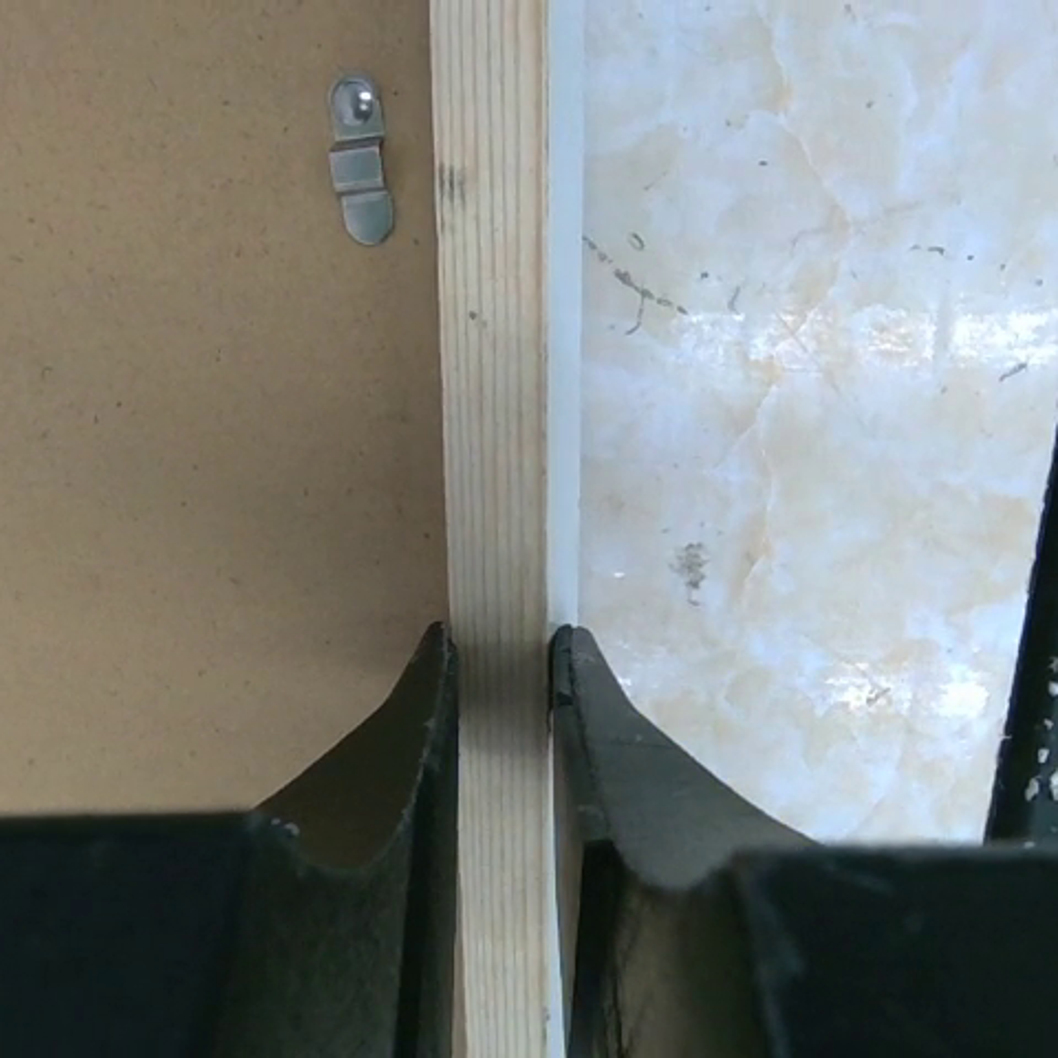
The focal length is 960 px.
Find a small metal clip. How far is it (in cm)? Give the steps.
Location: (358, 126)
Opposite edges: (350, 76), (367, 242)
Apparent size = sqrt((367 - 350)^2 + (242 - 76)^2) = 167 px
Physical size: about 2.3 cm
Distance = focal length * physical size / apparent size = 960 * 2.3 / 167 = 13.2 cm
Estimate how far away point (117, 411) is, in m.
0.159
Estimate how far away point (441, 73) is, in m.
0.119
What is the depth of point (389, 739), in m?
0.100
